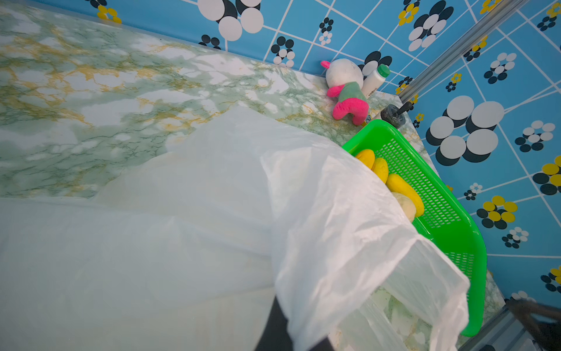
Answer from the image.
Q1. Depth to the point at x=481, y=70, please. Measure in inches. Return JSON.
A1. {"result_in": 24.8}

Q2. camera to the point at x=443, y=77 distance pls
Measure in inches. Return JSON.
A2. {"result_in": 28.4}

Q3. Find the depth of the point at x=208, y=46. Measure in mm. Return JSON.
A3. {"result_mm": 496}

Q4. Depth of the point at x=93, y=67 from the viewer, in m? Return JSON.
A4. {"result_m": 0.333}

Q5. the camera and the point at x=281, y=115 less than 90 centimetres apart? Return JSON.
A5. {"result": true}

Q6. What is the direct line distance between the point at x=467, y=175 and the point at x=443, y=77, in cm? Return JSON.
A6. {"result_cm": 34.1}

